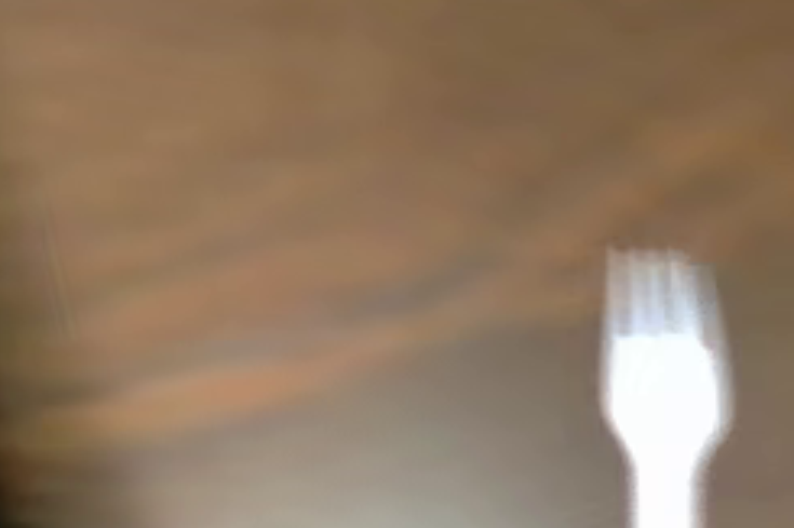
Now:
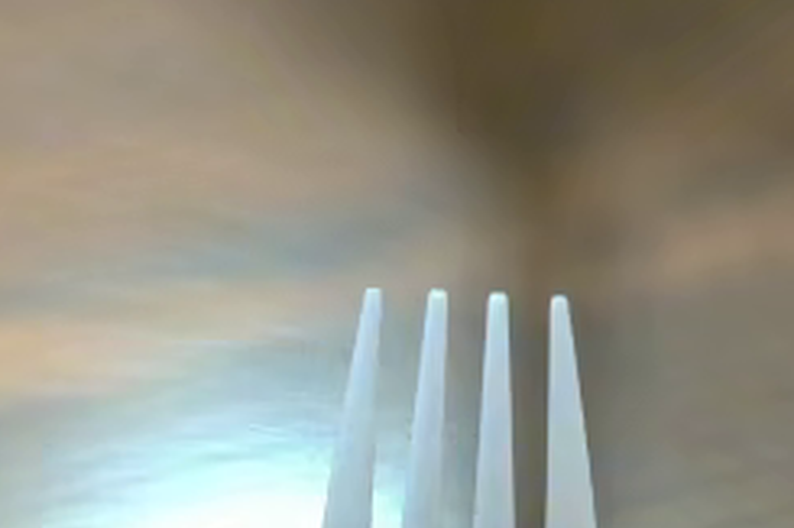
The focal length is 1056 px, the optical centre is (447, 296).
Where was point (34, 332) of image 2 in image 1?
[216, 371]
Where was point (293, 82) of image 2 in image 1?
[358, 198]
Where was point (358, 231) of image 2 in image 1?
[408, 283]
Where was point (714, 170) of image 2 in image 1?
[621, 216]
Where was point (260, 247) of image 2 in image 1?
[349, 301]
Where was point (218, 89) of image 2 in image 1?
[313, 208]
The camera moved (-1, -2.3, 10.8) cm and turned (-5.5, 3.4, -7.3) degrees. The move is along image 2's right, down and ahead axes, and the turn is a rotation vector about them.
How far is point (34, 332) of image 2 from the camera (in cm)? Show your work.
In image 1: (216, 371)
Lens distortion: small
Corrected for the turn = (216, 371) rotated by (5.5, -3.4, 7.3) degrees = (148, 236)
Parallax in x = 148 − 34 = 114 px
Pixels from centre = 148 − 447 = -299 px
Depth = (focal length × move right − pixels from centre × move ahead) ÷ parallax = (1056 × (-1) − (-299) × 10.8) ÷ 114 = (-1056 − (-3229.2)) ÷ 114 = 2173.2 ÷ 114 = 19.1 cm
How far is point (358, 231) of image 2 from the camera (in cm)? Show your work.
In image 1: (408, 283)
Lens distortion: small
Corrected for the turn = (408, 283) rotated by (5.5, -3.4, 7.3) degrees = (353, 172)
Parallax in y = 172 − 231 = -59 px
Pixels from centre = 172 − 296 = -124 px
Depth = (focal length × move down − pixels from centre × move ahead) ÷ parallax = (1056 × (-2.3) − (-124) × 10.8) ÷ (-59) = (-2428.8 − (-1339.2)) ÷ (-59) = -1089.6 ÷ (-59) = 18.5 cm
